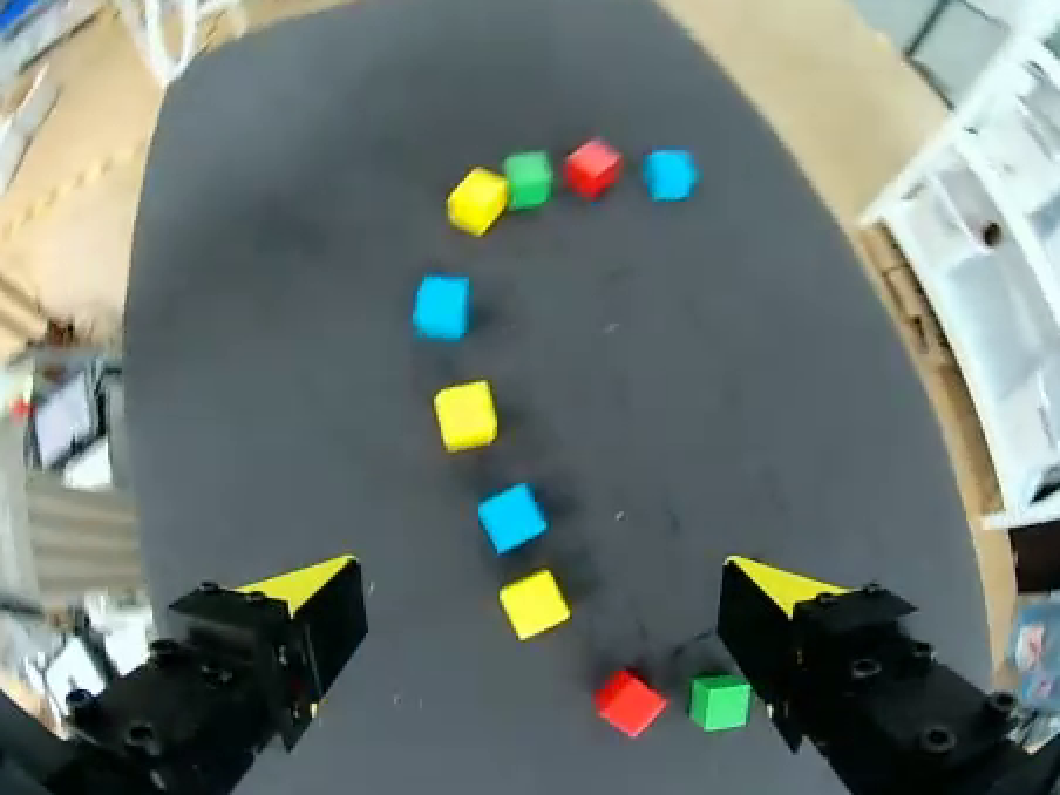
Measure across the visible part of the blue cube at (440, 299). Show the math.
Actual size ≈ 4.0 cm
Endpoints: (440, 277), (440, 338)
Size in the image = 338 − 277 = 61 px
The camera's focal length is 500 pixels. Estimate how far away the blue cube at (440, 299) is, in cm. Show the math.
Depth = focal length × actual size ÷ size in the image = 500 × 4.0 ÷ 61 = 32.8 cm
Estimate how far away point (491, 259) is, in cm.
36.0
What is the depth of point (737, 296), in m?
0.376
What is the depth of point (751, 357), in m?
0.360
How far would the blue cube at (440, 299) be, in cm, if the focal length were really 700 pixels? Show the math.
Depth = focal length × actual size ÷ size in the image = 700 × 4.0 ÷ 61 = 45.9 cm
